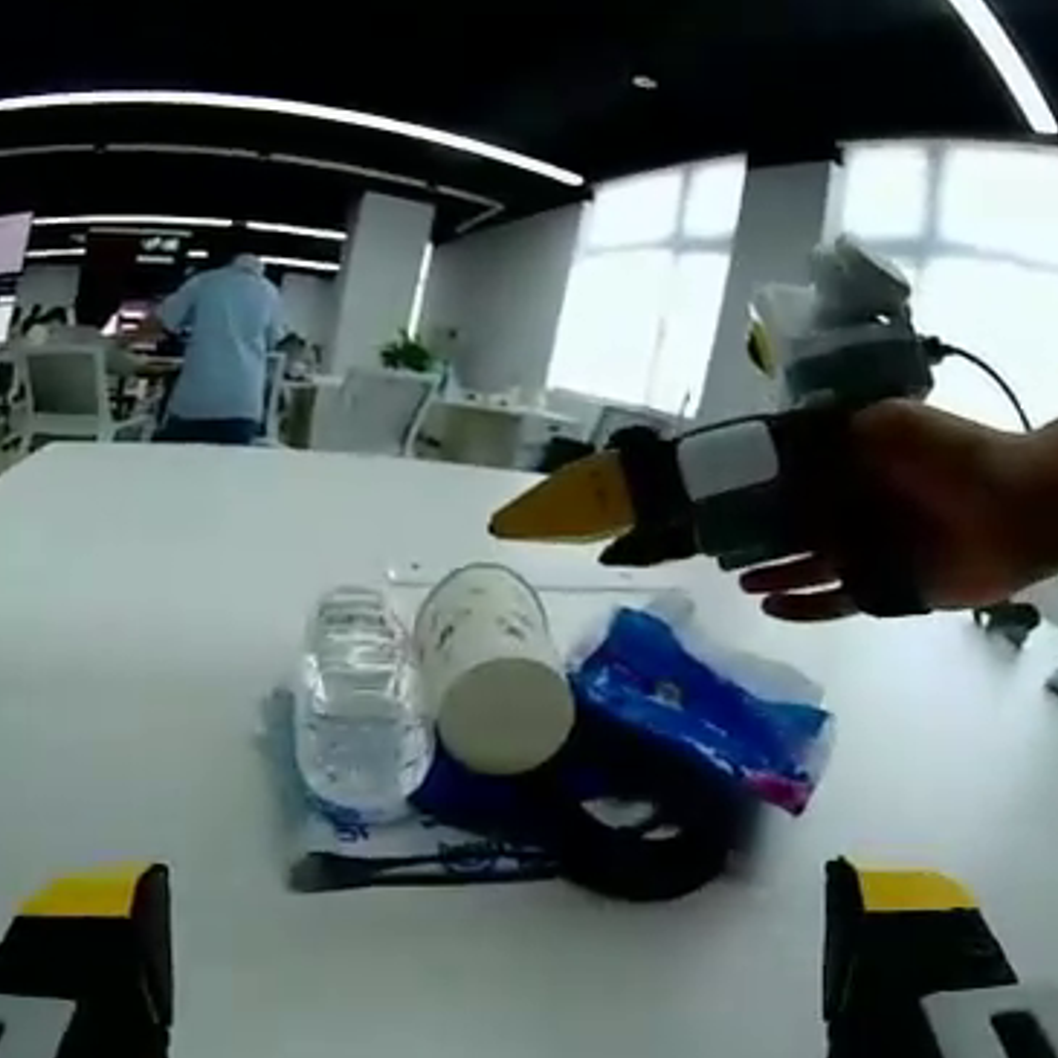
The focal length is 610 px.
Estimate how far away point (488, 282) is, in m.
5.30
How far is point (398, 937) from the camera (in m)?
0.19
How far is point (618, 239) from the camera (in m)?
3.78
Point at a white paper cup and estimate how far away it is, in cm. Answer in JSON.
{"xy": [491, 668], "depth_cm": 22.2}
